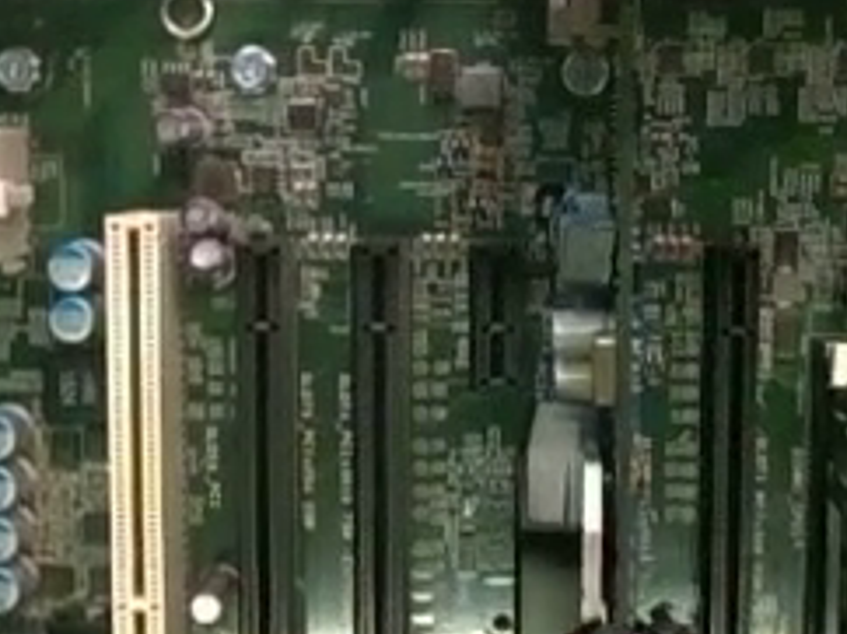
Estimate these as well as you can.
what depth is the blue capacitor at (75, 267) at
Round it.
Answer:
About 0.24 m from the camera.
